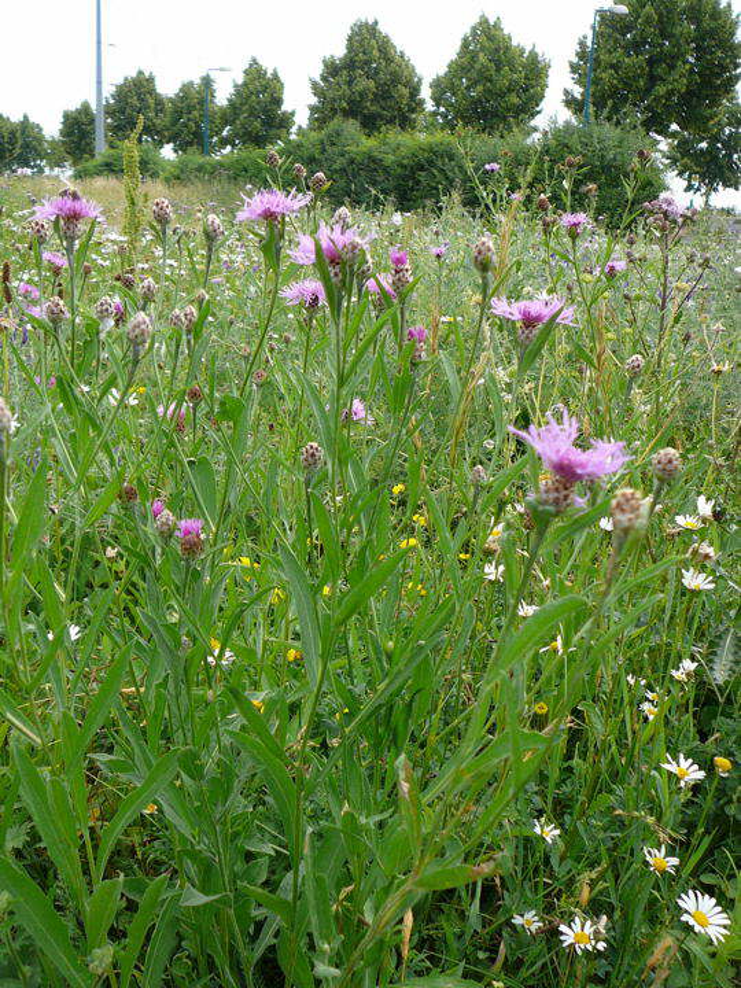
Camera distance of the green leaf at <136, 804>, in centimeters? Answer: ~68.0 cm
